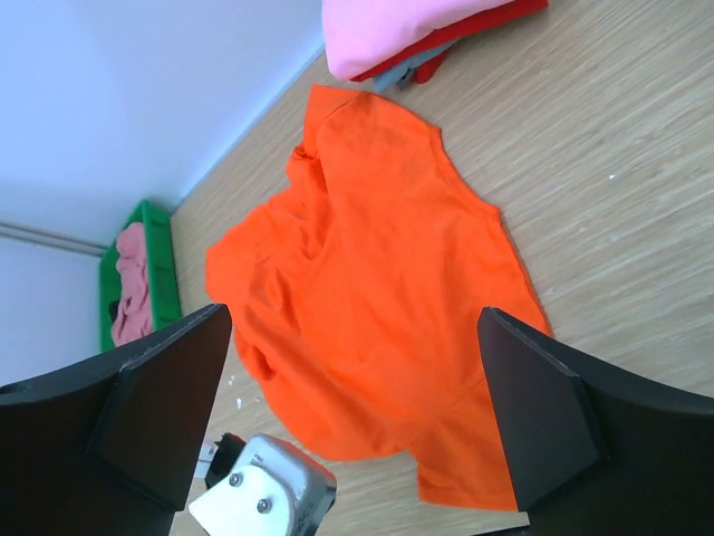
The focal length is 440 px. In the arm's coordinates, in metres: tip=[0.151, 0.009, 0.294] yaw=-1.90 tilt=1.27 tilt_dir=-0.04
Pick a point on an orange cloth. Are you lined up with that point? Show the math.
Orange cloth: pixel (355, 281)
Spot straight below the gripper: (593, 364)
Error right in the image ~ -0.261 m
Error up in the image ~ 0.112 m
Image right, in the arm's axes = (cos(yaw), sin(yaw)) = (cos(-1.90), sin(-1.90)) = (-0.323, -0.946)
Image up, in the arm's axes = (-sin(yaw), cos(yaw)) = (0.946, -0.323)
Move = error right * image right + error up * image up = -0.261 * (-0.323, -0.946) + 0.112 * (0.946, -0.323) = (0.190, 0.211) m
New position = tip + move = (0.151, 0.009) + (0.190, 0.211) = (0.341, 0.220) m
Distance to move = sqrt(0.190**2 + 0.211**2) = 0.284 m
Lined up (within 0.02 m)? 0.284 >= 0.02, so no
